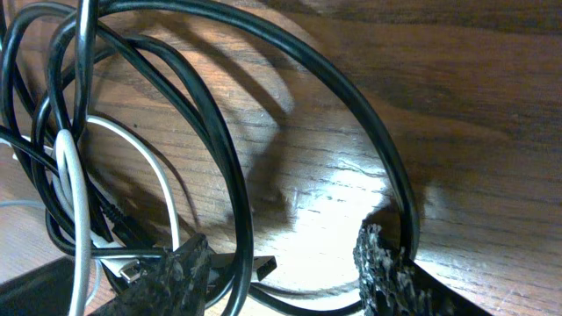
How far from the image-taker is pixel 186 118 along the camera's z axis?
9.6 cm

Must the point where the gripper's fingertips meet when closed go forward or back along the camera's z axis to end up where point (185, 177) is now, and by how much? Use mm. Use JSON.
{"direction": "forward", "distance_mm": 23}

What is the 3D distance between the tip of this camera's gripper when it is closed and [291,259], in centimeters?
1.9

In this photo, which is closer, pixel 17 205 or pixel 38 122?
pixel 38 122

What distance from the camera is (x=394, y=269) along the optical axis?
7.1 centimetres

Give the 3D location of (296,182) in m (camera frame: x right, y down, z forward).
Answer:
(0.006, 0.009, 0.096)

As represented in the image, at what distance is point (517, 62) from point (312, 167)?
2.22 inches

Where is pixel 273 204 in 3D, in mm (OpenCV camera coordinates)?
(-2, 18, 105)

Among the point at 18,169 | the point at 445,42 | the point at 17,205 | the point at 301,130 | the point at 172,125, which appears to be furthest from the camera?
the point at 17,205

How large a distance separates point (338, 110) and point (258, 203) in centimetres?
4.7

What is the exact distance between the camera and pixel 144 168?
126 millimetres

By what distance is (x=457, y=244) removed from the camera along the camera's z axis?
8.3 cm

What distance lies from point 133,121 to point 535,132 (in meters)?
0.130

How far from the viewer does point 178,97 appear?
0.306ft

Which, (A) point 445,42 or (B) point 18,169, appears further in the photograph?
(B) point 18,169

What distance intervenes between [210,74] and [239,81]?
0.011 m

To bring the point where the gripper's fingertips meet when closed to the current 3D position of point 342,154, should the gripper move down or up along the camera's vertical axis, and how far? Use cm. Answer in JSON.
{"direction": "up", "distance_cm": 3.5}

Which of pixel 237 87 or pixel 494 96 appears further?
pixel 237 87

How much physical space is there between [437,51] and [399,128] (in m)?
0.020

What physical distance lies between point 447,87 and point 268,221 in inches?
2.89

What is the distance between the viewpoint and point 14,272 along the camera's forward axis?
0.267 metres

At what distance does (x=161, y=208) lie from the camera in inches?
5.25

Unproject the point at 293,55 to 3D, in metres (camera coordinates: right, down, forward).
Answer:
(0.004, -0.026, 0.073)

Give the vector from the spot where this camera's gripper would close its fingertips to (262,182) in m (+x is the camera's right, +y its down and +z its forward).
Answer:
(-0.006, -0.026, 0.007)

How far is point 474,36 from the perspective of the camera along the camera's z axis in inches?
2.43

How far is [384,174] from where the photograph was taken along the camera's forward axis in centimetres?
8.3

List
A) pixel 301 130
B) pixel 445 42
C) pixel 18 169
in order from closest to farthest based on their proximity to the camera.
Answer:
1. pixel 445 42
2. pixel 301 130
3. pixel 18 169
